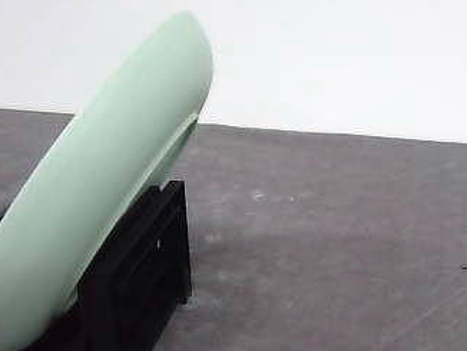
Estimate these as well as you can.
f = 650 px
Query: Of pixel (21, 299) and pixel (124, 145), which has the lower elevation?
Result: pixel (21, 299)
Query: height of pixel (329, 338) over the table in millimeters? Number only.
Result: 0
